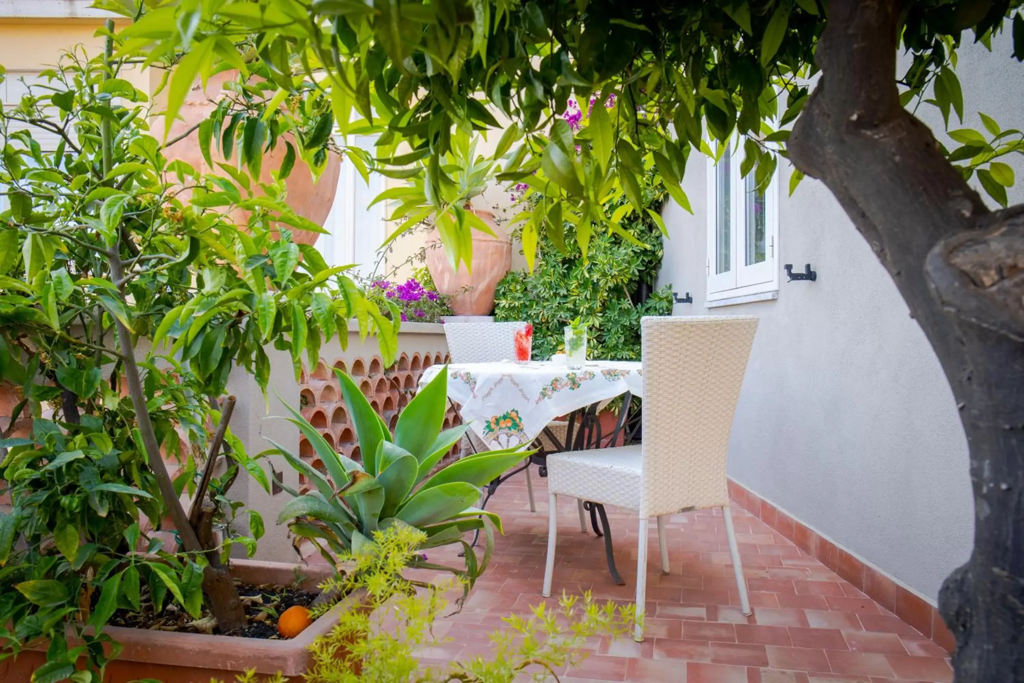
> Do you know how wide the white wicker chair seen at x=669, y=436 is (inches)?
The width across the white wicker chair seen at x=669, y=436 works out to 20.2 in.
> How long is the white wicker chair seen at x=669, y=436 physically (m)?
Along its longest axis, the white wicker chair seen at x=669, y=436 measures 1.007 m.
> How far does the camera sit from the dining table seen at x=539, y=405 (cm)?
The range from the camera to the dining table seen at x=539, y=405 is 352.2 cm.
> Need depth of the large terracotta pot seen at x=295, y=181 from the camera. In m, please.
The large terracotta pot seen at x=295, y=181 sits 3.081 m from the camera.
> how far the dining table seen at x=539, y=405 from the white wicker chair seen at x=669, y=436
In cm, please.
The real-world distance between the dining table seen at x=539, y=405 and the white wicker chair seen at x=669, y=436 is approximately 60.9 cm.
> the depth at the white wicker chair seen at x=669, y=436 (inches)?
Measured from the camera, the white wicker chair seen at x=669, y=436 is 120.0 in away.
